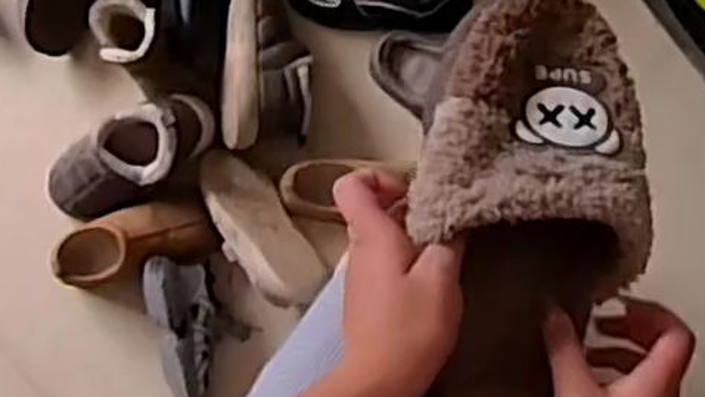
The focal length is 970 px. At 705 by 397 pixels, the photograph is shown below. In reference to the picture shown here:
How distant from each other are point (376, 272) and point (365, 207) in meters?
0.038

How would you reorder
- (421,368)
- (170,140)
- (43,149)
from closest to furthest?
(421,368) < (170,140) < (43,149)

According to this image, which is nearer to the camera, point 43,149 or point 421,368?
point 421,368

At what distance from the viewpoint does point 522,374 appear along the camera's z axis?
22.11 inches

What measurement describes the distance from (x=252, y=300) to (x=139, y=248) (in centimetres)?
18.5

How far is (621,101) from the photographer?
0.562 metres

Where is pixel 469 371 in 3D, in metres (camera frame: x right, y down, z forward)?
(0.069, 0.101, 0.568)

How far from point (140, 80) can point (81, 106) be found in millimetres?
160

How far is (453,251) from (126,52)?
0.979 metres

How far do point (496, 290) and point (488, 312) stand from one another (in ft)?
0.045

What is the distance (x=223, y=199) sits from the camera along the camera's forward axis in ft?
4.577

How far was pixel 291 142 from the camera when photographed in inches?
55.84

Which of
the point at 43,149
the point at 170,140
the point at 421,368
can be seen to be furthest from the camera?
the point at 43,149

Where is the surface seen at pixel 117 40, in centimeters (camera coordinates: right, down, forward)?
(-34.0, -22.8, 140.4)

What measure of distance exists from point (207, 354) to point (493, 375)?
2.945 feet

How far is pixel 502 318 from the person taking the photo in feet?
1.856

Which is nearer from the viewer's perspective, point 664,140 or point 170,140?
point 170,140

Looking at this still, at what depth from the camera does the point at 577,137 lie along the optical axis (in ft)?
1.773

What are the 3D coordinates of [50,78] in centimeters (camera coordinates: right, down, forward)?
(-48.2, -19.1, 155.3)

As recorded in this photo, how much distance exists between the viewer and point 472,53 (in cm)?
55.0

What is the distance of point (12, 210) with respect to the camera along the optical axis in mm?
1593

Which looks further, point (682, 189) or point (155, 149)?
point (682, 189)

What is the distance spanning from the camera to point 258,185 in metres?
1.407
